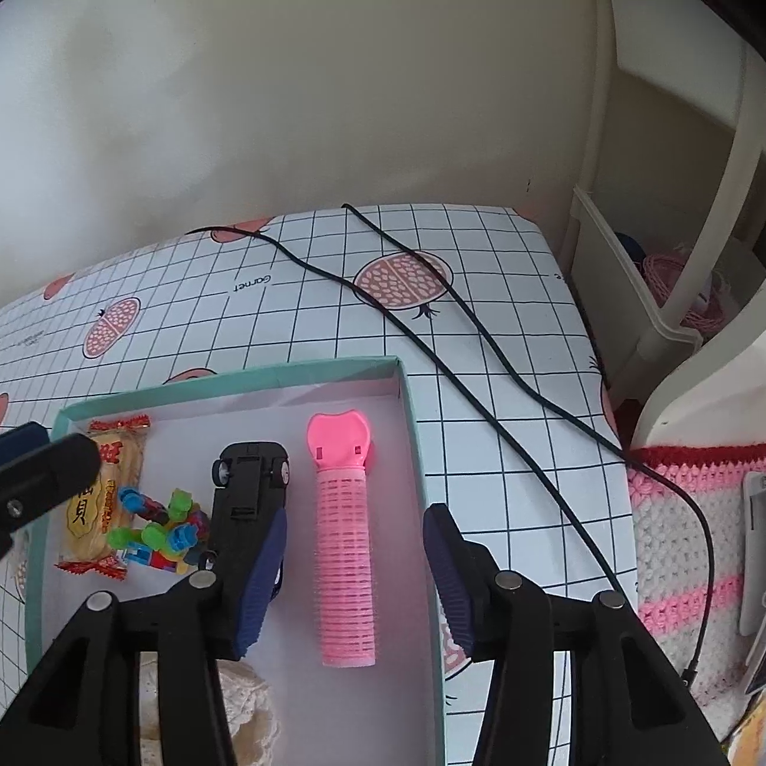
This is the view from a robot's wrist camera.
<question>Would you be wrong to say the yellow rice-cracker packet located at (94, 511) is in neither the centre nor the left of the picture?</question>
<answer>yes</answer>
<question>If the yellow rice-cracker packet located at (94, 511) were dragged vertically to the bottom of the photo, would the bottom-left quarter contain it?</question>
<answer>yes</answer>
